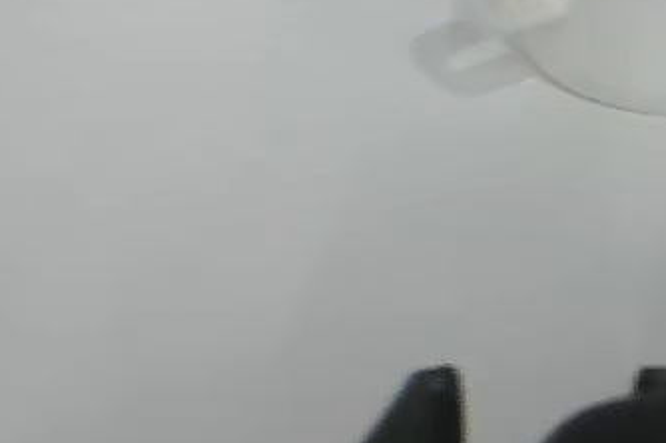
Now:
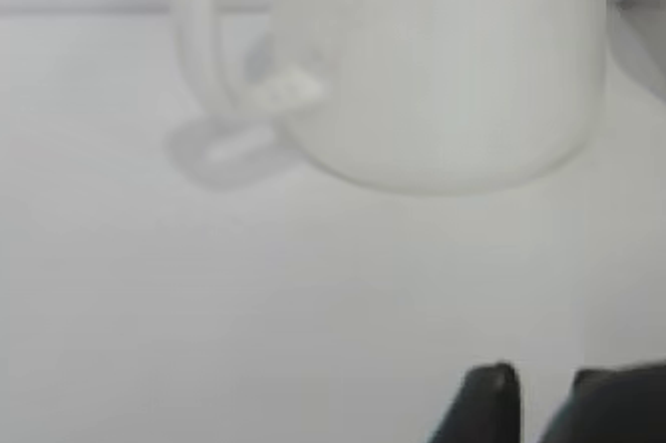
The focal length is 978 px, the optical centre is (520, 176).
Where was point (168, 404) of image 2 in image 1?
[434, 269]
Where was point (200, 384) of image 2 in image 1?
[460, 256]
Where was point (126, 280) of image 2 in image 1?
[387, 162]
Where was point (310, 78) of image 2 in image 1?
out of view
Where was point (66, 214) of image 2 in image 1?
[329, 101]
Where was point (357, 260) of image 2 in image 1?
[591, 164]
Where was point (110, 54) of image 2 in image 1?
out of view
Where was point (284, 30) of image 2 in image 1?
out of view
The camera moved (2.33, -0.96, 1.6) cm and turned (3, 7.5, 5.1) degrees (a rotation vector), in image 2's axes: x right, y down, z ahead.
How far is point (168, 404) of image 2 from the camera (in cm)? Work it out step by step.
Match in image 1: (434, 269)
Lens distortion: small
Corrected for the turn = (434, 269) rotated by (-3, -7.5, -5.1) degrees = (313, 337)
Disparity in x = 313 - 168 = 145 px
Pixels from centre = 313 - 520 = -207 px
Depth = (focal length · move right - pixels from centre · move ahead) / disparity = (978 · 2.33 - (-207) · 1.6) / 145 = (2278.74 - (-331.2)) / 145 = 2609.94 / 145 = 18.0 cm
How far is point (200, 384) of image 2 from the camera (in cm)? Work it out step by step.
Match in image 1: (460, 256)
Lens distortion: small
Corrected for the turn = (460, 256) rotated by (-3, -7.5, -5.1) degrees = (339, 320)
Disparity in x = 339 - 200 = 139 px
Pixels from centre = 339 - 520 = -181 px
Depth = (focal length · move right - pixels from centre · move ahead) / disparity = (978 · 2.33 - (-181) · 1.6) / 139 = (2278.74 - (-289.6)) / 139 = 2568.34 / 139 = 18.5 cm
